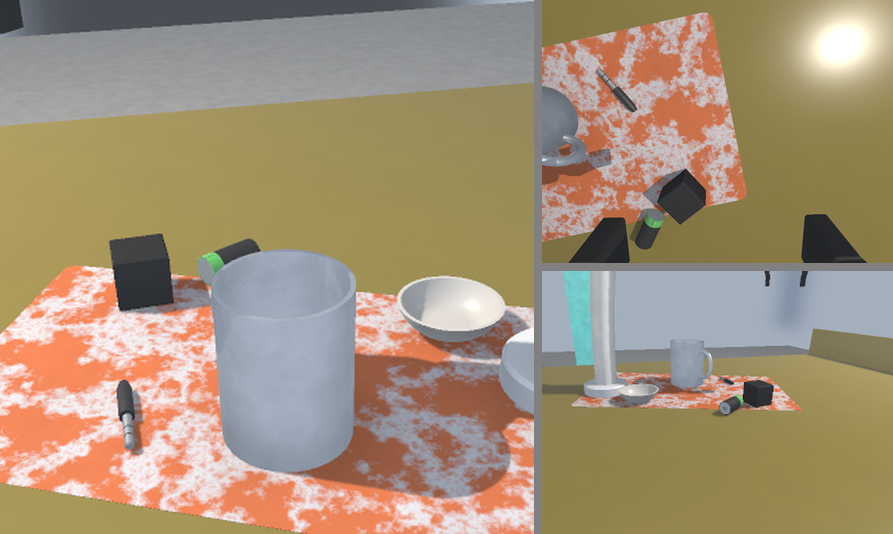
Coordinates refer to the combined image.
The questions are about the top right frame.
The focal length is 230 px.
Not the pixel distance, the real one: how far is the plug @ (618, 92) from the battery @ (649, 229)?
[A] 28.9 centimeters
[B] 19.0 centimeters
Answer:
B
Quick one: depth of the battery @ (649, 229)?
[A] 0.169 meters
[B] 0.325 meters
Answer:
B
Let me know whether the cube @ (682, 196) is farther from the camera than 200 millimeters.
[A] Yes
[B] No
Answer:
A
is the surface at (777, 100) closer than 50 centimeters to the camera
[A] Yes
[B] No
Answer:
A
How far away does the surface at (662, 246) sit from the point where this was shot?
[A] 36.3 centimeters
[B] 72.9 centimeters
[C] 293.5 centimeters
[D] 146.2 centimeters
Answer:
A
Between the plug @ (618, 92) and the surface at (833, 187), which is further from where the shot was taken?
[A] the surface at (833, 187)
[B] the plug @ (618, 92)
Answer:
A
